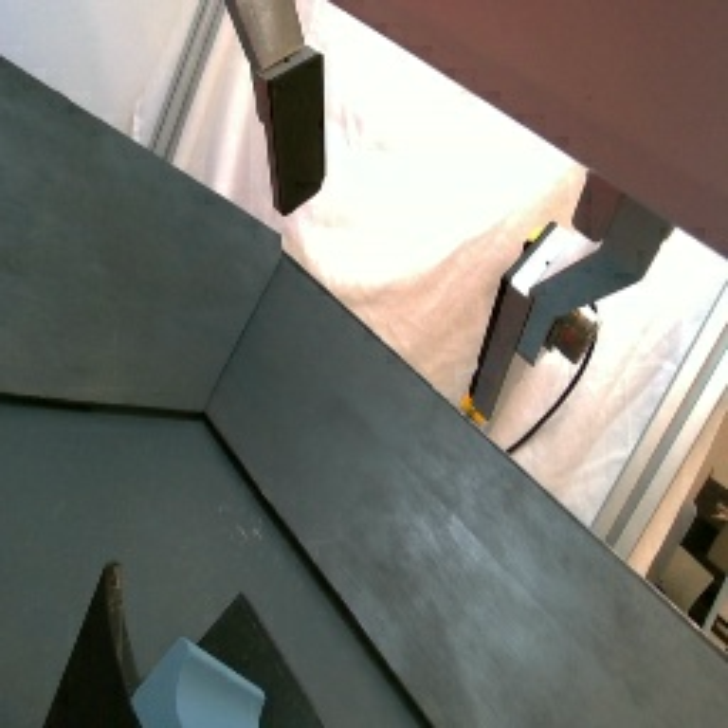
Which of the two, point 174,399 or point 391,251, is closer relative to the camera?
point 174,399

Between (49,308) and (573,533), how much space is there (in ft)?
1.567

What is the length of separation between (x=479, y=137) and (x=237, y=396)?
42.2 cm

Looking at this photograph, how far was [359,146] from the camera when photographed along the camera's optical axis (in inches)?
28.20

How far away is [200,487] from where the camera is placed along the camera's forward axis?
0.397 m

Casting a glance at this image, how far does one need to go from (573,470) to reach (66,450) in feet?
1.658

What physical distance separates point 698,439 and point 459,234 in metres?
0.329

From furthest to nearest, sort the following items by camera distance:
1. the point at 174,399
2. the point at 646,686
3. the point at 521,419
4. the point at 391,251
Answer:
the point at 391,251 → the point at 521,419 → the point at 174,399 → the point at 646,686

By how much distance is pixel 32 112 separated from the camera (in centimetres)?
36.7

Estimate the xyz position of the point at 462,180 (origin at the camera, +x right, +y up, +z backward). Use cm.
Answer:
(15.0, 19.7, -62.5)

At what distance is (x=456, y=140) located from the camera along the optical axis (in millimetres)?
636

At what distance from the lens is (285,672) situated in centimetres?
25.0

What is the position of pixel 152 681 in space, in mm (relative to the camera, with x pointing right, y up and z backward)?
(-74, -85, -160)

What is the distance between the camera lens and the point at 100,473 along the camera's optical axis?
1.103 ft

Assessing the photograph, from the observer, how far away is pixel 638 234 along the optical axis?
0.285 feet

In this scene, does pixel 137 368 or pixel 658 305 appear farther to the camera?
pixel 658 305

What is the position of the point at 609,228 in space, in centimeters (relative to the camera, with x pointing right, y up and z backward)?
(5.2, 2.1, -9.0)

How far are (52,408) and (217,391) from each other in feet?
0.546

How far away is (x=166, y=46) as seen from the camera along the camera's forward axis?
0.883 metres

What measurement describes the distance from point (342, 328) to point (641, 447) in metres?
0.335

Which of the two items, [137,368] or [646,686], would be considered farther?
[137,368]

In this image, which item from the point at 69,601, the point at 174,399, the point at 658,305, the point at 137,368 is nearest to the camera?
the point at 69,601

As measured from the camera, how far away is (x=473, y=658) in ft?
1.155
